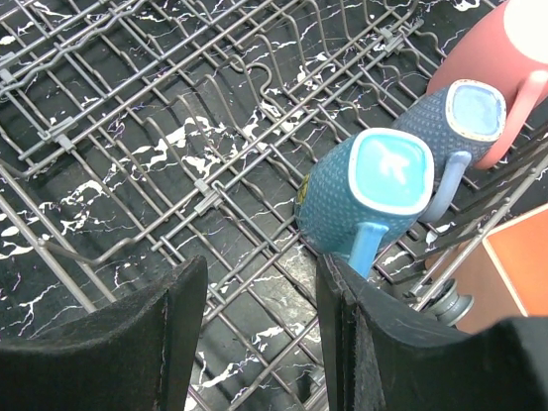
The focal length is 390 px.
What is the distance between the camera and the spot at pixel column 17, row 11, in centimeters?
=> Estimated at 37.1 centimeters.
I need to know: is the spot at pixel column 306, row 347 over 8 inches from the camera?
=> yes
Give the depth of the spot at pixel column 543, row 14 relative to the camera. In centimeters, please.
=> It's 25.5 centimeters away.
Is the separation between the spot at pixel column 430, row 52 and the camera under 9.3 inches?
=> no
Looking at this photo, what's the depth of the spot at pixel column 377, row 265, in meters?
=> About 0.311 meters from the camera.
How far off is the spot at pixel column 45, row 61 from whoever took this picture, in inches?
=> It's about 14.0 inches away.
